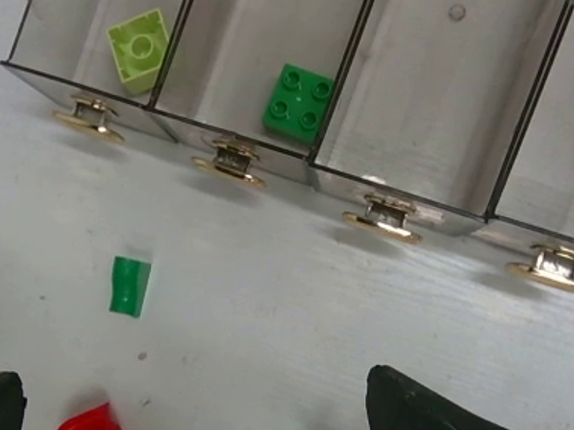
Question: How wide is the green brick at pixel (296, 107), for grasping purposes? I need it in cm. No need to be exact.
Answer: About 3 centimetres

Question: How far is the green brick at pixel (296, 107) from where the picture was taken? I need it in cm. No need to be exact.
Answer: About 30 centimetres

